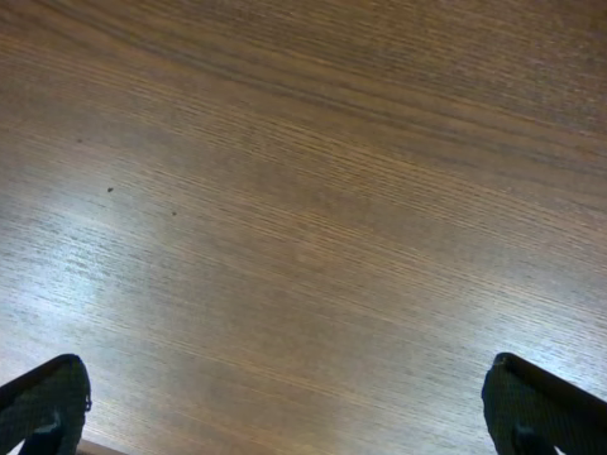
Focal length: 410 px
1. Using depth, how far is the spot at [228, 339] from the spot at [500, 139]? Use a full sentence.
Taking depth into account, the spot at [228, 339] and the spot at [500, 139] are 20.1 centimetres apart.
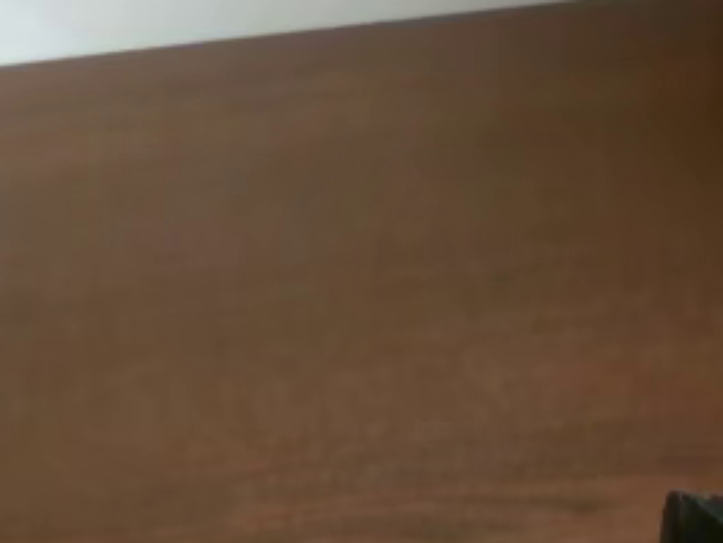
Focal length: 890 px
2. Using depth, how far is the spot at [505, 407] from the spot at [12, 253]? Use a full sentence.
Taking depth into account, the spot at [505, 407] and the spot at [12, 253] are 23.7 centimetres apart.
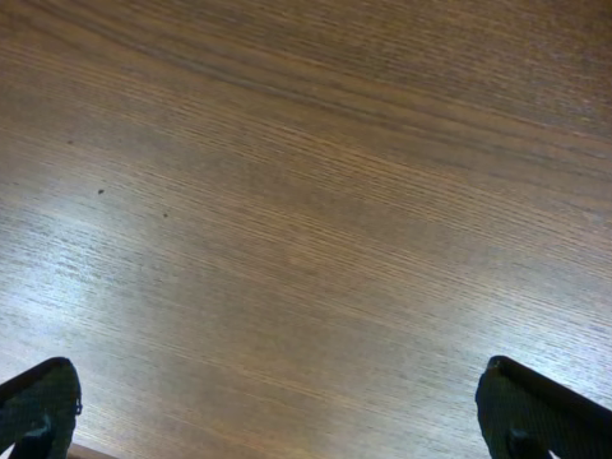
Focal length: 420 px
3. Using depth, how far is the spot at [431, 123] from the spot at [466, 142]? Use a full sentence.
Taking depth into account, the spot at [431, 123] and the spot at [466, 142] are 2.0 centimetres apart.
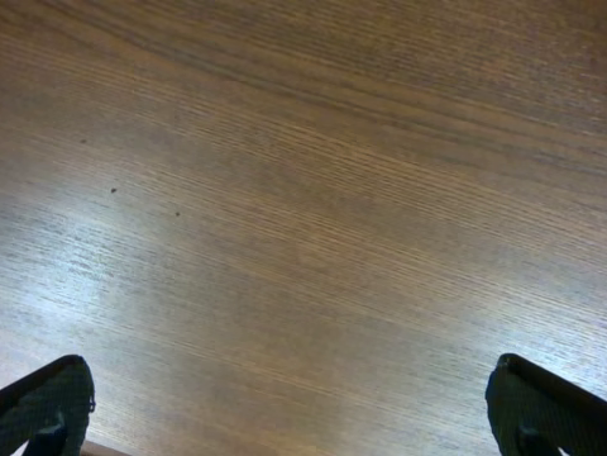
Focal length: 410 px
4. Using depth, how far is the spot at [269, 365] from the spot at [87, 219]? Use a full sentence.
Taking depth into account, the spot at [269, 365] and the spot at [87, 219] are 15.1 centimetres apart.
